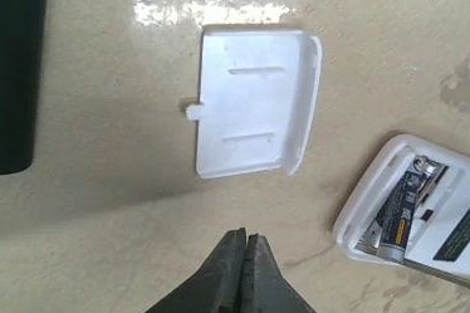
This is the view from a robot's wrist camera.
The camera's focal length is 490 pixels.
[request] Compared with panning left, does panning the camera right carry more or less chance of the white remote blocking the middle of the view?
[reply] More.
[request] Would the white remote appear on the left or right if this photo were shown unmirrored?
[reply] Right.
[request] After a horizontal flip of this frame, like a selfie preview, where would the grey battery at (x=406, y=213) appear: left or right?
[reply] Left.
